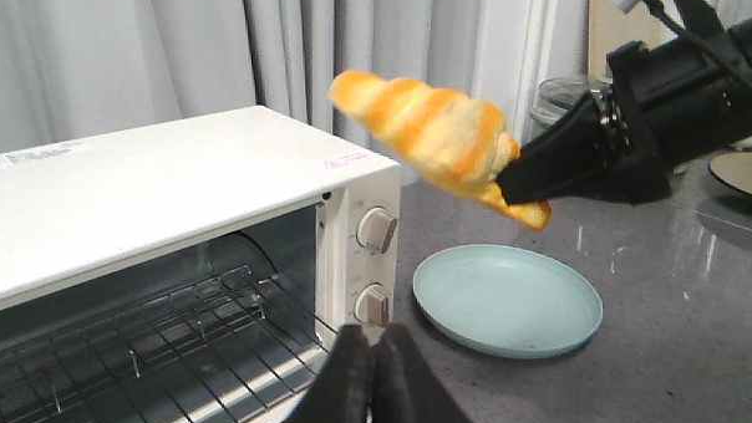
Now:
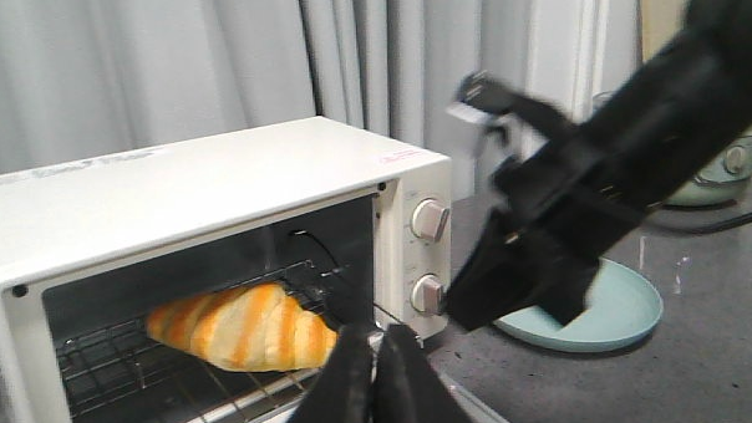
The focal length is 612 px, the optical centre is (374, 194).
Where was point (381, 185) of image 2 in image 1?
[326, 195]
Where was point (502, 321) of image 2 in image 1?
[443, 326]
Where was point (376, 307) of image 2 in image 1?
[316, 319]
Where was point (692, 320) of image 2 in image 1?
[630, 322]
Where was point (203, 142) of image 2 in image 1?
[127, 136]
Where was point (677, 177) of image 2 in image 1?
moved
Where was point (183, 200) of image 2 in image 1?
[101, 217]
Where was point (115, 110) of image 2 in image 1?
[25, 90]
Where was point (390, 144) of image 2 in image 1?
[336, 144]
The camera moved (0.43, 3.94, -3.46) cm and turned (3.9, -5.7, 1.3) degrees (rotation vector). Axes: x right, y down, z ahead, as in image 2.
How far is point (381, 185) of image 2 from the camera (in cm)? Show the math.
In image 1: (326, 195)
Lens distortion: small
Corrected for the turn = (326, 195) rotated by (-3.9, 5.7, -1.3) degrees = (387, 237)
Disparity in y = 237 - 185 = 52 px
Pixels from centre = 237 - 194 = 43 px
Depth = (focal length * move down - pixels from centre * move ahead) / disparity = (612 * 3.94 - 43 * (-3.46)) / 52 = (2411.28 - (-148.78)) / 52 = 2560.06 / 52 = 49.2 cm
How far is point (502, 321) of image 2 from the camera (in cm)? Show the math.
In image 1: (443, 326)
Lens distortion: small
Corrected for the turn = (443, 326) rotated by (-3.9, 5.7, -1.3) degrees = (511, 371)
Disparity in y = 371 - 321 = 50 px
Pixels from centre = 371 - 194 = 177 px
Depth = (focal length * move down - pixels from centre * move ahead) / disparity = (612 * 3.94 - 177 * (-3.46)) / 50 = (2411.28 - (-612.42)) / 50 = 3023.7 / 50 = 60.5 cm
